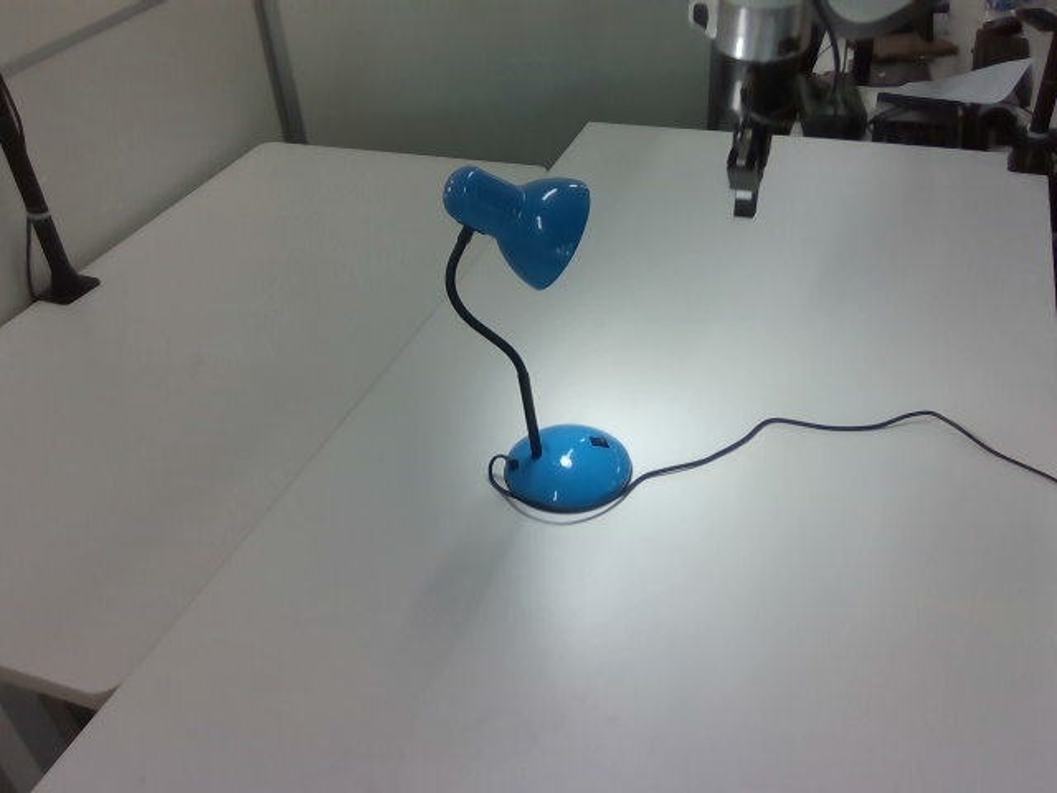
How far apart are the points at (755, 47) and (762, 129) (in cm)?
9.5
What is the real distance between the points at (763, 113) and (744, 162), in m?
0.049
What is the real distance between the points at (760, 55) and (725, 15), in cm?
4.9
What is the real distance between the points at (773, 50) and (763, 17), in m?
0.033
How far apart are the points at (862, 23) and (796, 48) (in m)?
0.118
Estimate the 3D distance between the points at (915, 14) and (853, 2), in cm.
5.3
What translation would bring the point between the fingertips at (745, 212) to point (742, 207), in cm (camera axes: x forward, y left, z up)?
-1.6, 0.7, 0.2
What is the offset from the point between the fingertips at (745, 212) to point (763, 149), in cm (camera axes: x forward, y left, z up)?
-7.2, -0.3, 5.0
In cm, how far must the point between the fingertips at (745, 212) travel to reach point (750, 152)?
9.0
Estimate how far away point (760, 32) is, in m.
0.914
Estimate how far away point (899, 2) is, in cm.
78.7
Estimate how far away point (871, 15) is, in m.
0.796
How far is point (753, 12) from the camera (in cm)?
90.5
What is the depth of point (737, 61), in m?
0.964
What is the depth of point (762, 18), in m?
0.906
